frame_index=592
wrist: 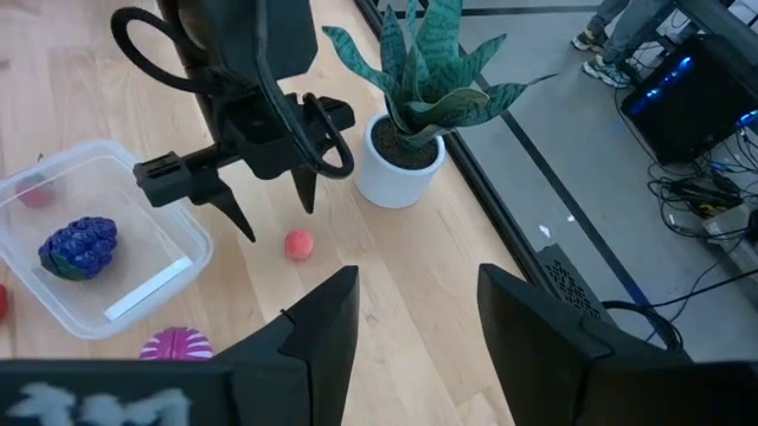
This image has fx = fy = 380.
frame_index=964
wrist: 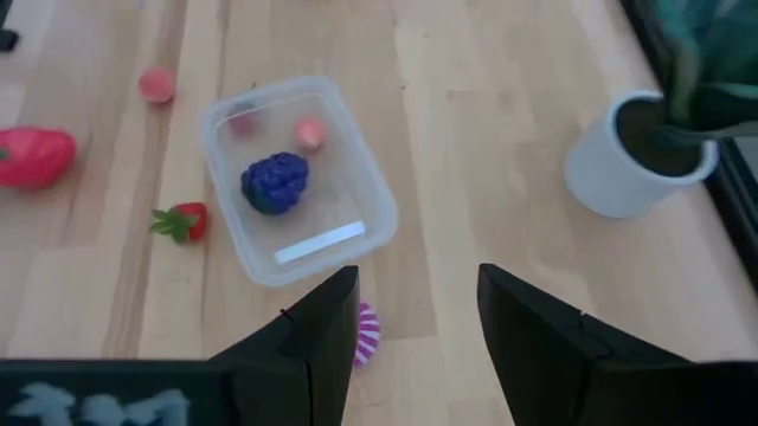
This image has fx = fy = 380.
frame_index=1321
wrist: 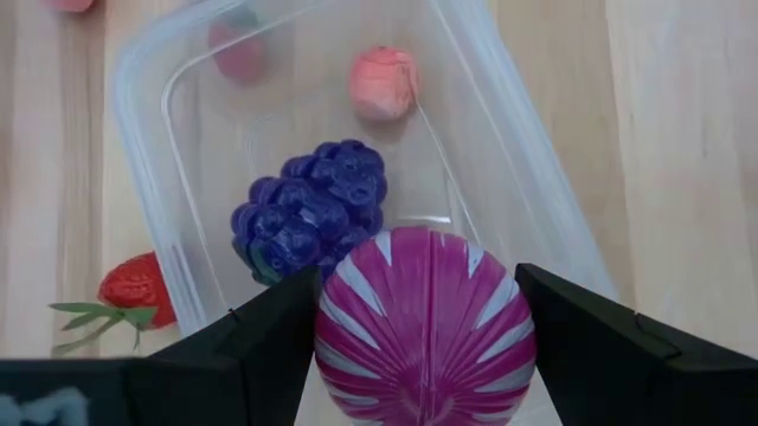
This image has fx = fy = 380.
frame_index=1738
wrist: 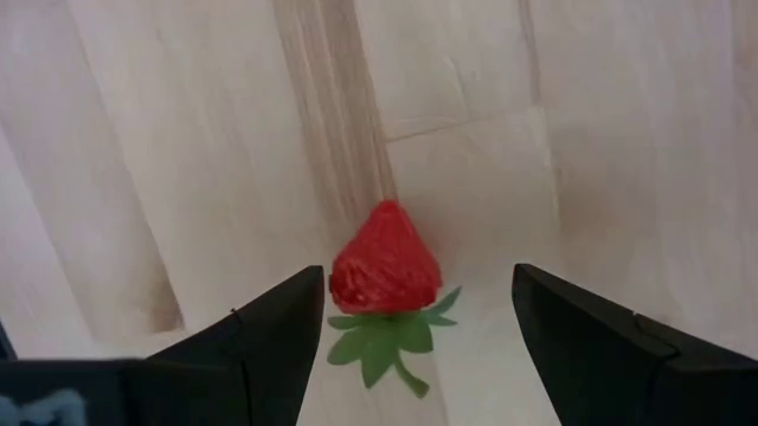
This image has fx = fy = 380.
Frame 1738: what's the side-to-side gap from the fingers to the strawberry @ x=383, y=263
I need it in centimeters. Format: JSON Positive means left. {"left_cm": 1.0}
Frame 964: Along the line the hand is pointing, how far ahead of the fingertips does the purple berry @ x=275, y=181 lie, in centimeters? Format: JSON {"estimate_cm": 19.9}
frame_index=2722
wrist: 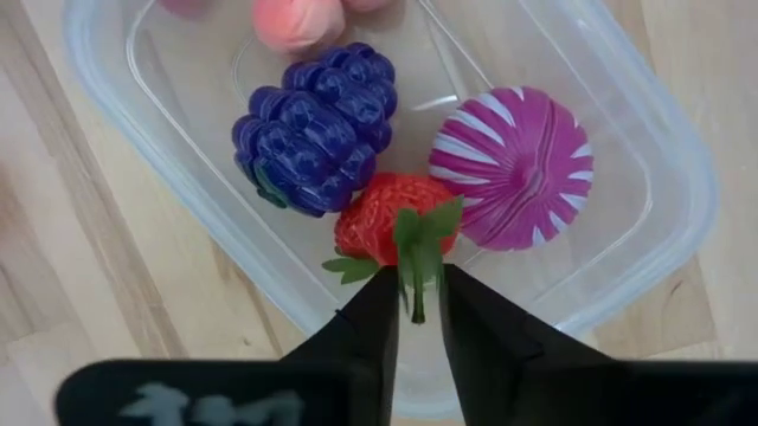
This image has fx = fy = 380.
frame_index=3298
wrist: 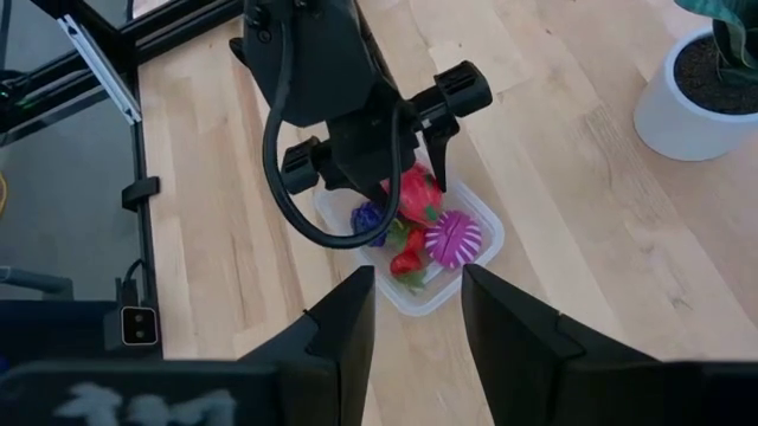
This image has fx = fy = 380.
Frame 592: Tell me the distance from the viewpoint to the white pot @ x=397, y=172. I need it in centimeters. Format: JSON {"estimate_cm": 40.8}
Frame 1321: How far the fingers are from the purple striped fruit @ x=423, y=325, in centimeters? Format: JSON {"estimate_cm": 2.9}
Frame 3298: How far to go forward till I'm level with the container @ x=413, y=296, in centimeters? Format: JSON {"estimate_cm": 23.3}
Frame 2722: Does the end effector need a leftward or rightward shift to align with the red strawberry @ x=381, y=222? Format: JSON {"estimate": "left"}
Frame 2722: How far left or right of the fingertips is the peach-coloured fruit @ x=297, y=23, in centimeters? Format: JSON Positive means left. {"left_cm": 3.8}
